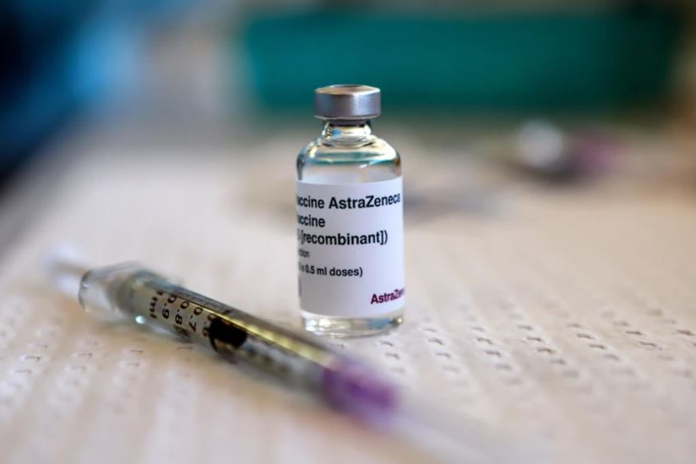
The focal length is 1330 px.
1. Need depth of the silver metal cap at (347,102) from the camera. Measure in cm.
About 25.4 cm
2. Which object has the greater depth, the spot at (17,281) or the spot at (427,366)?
The spot at (17,281)
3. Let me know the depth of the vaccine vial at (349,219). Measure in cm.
About 26.0 cm
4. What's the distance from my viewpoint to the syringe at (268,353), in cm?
About 24.6 cm
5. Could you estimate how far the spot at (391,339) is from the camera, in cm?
About 26.5 cm
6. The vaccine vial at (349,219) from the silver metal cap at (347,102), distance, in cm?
About 2.3 cm
